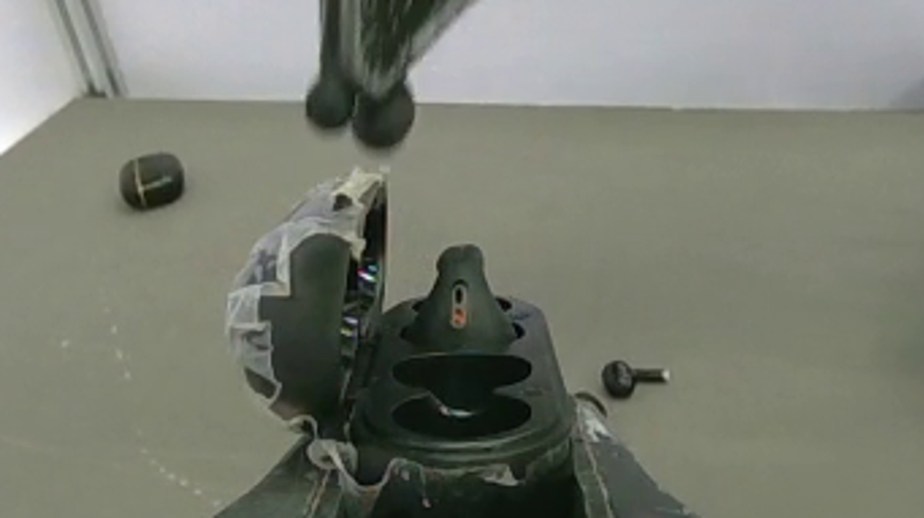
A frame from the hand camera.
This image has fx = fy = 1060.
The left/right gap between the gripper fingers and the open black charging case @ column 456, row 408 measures 1 millimeter to the left.
